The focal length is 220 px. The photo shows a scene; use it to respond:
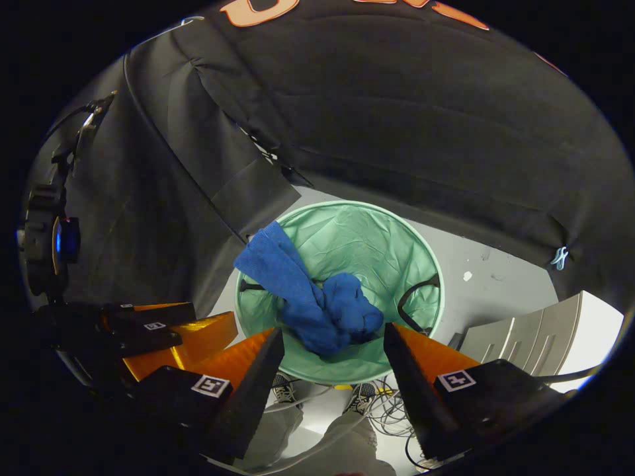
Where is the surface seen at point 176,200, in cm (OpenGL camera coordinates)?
(-58.7, 17.9, -72.9)

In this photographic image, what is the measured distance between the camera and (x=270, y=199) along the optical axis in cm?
88.2

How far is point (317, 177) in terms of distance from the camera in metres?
0.928

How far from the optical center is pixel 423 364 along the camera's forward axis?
0.086m

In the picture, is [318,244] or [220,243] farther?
[220,243]

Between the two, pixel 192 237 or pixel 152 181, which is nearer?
pixel 152 181

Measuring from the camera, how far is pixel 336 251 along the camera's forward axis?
0.525 meters

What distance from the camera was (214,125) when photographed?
68.3 centimetres

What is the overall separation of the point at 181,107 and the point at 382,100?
771 mm

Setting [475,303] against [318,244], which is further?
[475,303]

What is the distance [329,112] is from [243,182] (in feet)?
1.505

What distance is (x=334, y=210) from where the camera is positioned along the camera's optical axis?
16.59 inches

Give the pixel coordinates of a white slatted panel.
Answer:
(531, 337)

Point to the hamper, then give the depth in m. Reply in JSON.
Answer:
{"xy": [379, 244], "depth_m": 0.490}

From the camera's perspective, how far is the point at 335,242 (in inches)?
19.69

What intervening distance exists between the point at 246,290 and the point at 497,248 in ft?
3.545

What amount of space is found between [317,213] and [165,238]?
75.0 cm

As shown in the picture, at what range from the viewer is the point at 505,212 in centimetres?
61.8

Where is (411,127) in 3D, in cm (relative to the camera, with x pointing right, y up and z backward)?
(30.0, 41.4, -55.6)
